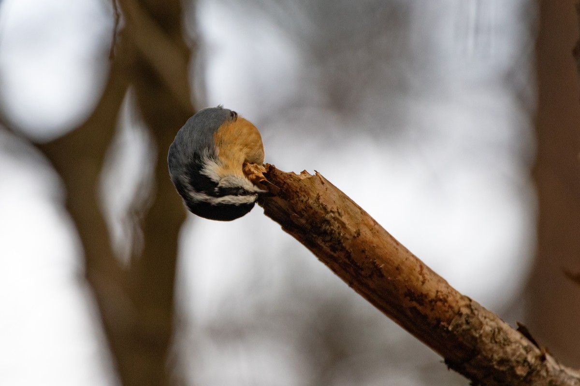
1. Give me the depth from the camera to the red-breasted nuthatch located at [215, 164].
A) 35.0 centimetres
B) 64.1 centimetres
A)
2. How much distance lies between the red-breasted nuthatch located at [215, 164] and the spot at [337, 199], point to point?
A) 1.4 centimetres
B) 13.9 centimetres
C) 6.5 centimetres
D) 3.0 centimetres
C)
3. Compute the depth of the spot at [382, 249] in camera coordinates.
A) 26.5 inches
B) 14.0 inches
B)
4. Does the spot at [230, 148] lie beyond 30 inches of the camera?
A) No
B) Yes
A)
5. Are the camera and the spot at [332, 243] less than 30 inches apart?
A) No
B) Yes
B)
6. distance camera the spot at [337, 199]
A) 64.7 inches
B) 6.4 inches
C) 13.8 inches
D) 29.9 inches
C)
